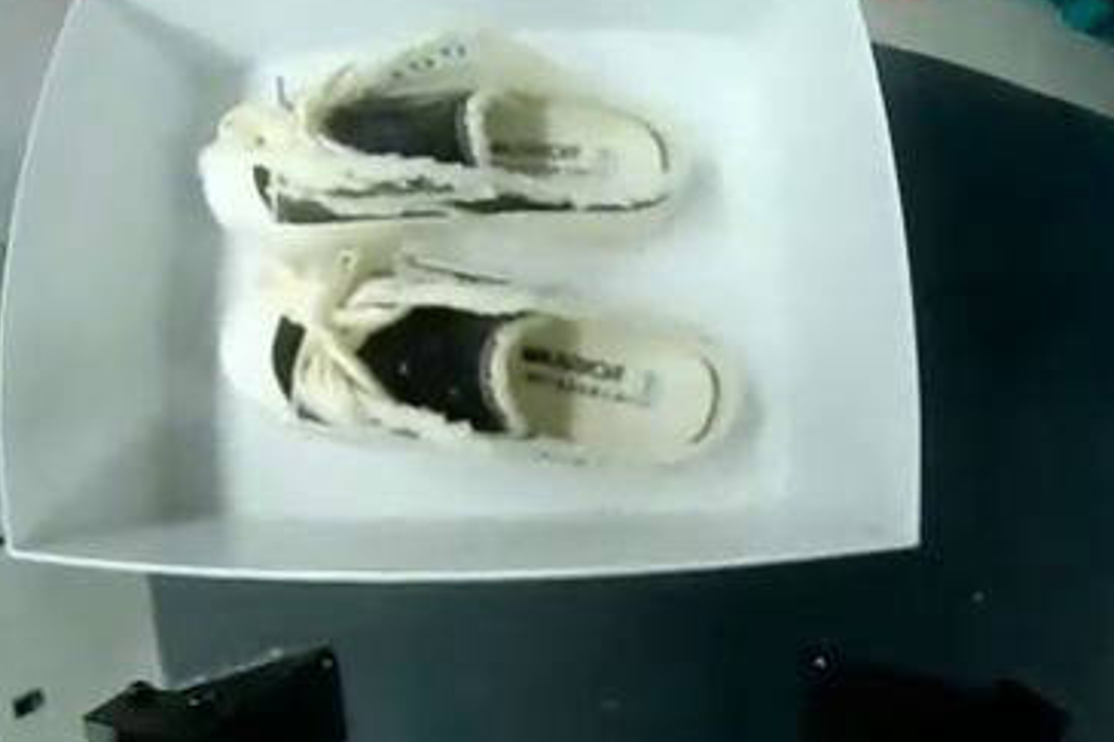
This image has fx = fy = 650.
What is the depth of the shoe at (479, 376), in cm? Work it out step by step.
True span ~ 6.6 cm
Endpoints: (468, 451), (495, 282)
Span in the image = sqrt((495 - 468)**2 + (451 - 282)**2) = 171 px
Distance = focal length * true span / span in the image = 650 * 6.6 / 171 = 25.1 cm
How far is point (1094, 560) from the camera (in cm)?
34.7
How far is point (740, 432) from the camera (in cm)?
34.1
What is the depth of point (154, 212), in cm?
30.3
